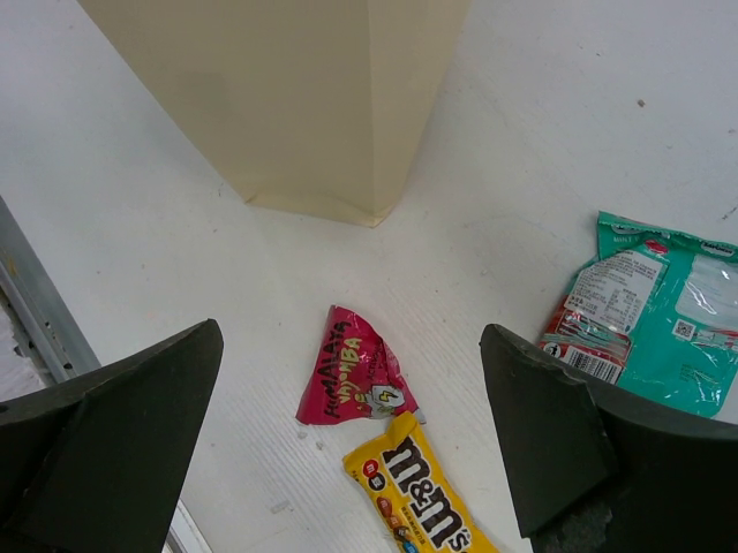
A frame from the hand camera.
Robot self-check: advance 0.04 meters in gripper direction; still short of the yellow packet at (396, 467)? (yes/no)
No.

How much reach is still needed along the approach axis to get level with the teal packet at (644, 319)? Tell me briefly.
0.099 meters from the fingertips.

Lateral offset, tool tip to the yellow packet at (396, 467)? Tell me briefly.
Should be 0.025 meters to the right.

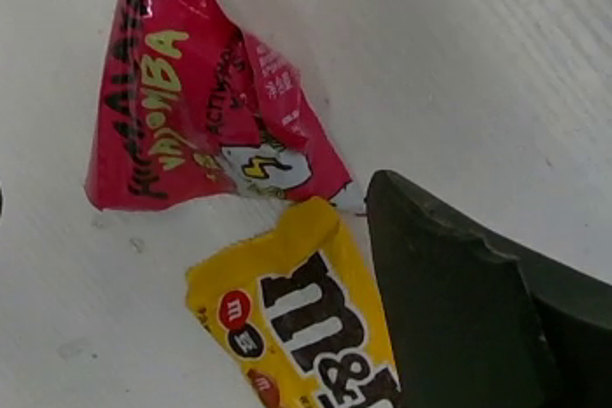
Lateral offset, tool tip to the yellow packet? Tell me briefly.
Should be 0.030 meters to the right.

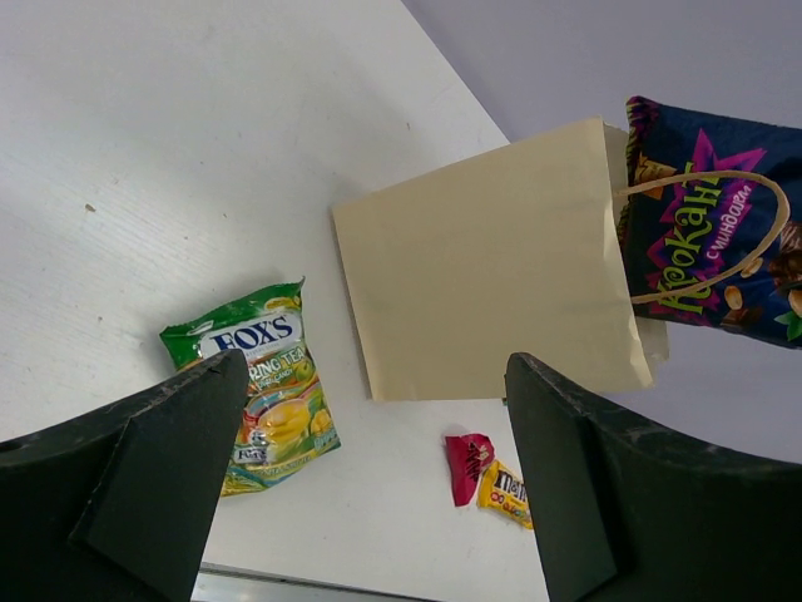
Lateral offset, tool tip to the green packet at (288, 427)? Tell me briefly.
Should be 0.079 meters to the left.

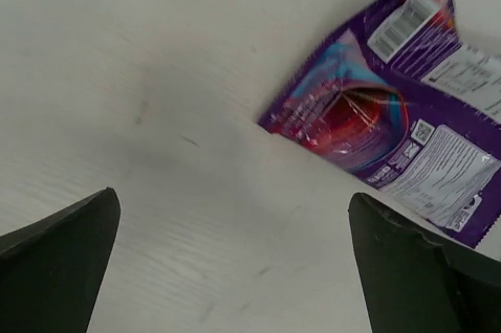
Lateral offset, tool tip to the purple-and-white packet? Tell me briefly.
Should be 0.115 meters to the right.

